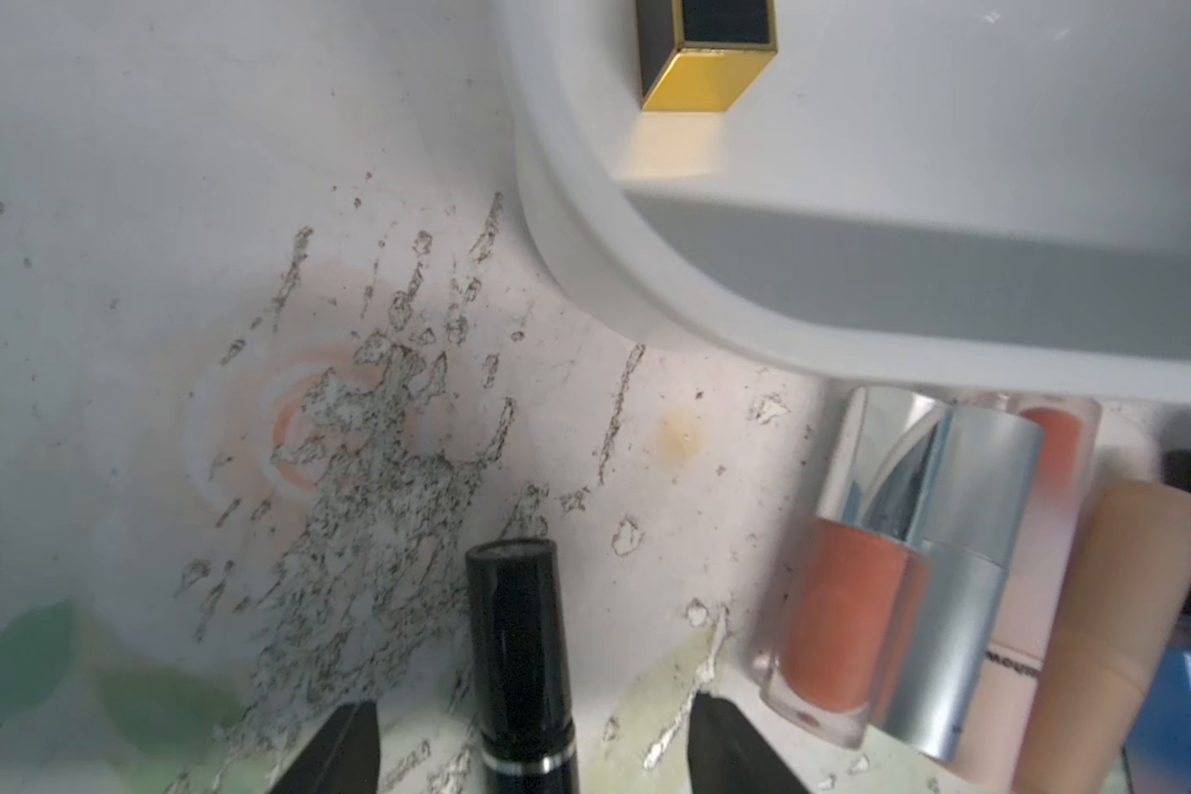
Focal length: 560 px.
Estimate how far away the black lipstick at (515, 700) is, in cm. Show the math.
Real size ≈ 1.9 cm
Edge pixels: (476, 704), (570, 695)
Size in the image = √((570 − 476)² + (704 − 695)²) = 94 px
Depth = focal length × real size ÷ size in the image = 560 × 1.9 ÷ 94 = 11.3 cm
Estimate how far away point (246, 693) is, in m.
0.122
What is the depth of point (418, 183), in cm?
13.1
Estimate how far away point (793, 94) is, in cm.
14.3
